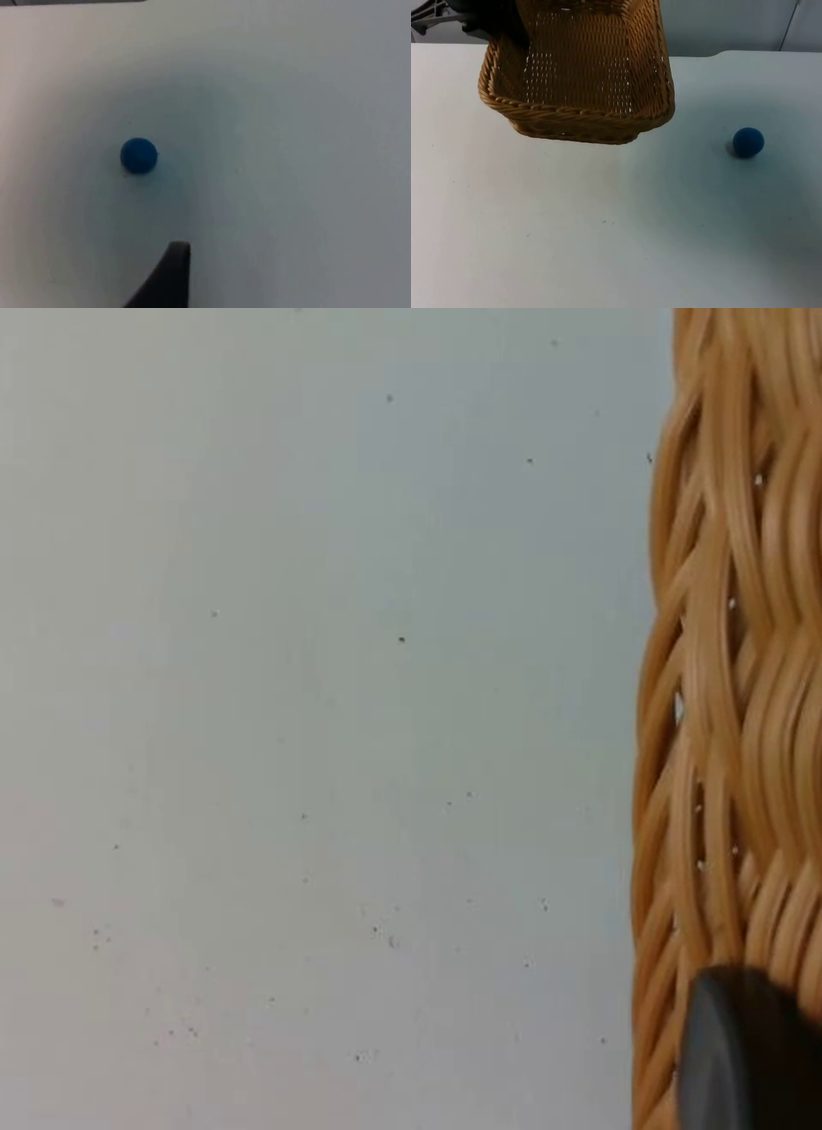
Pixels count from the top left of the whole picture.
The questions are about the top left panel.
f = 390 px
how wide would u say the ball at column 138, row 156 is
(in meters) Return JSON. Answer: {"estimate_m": 0.043}
